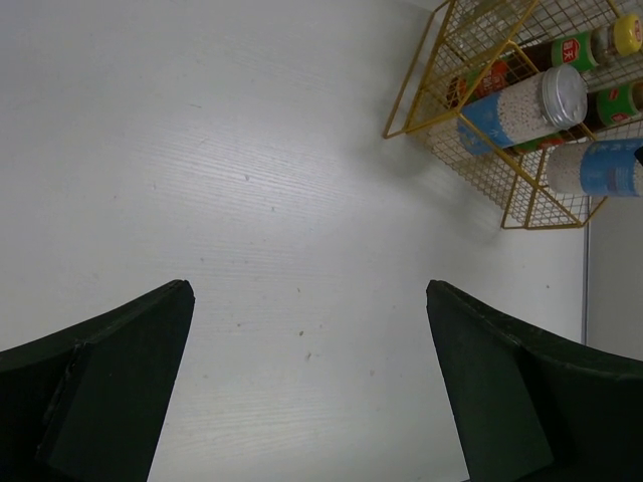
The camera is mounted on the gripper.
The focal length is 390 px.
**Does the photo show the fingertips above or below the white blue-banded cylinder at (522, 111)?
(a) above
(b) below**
b

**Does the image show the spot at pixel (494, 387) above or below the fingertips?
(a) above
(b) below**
b

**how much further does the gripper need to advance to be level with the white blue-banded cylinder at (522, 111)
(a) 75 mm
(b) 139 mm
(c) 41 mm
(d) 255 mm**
d

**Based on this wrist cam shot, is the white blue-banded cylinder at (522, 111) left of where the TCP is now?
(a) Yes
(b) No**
b

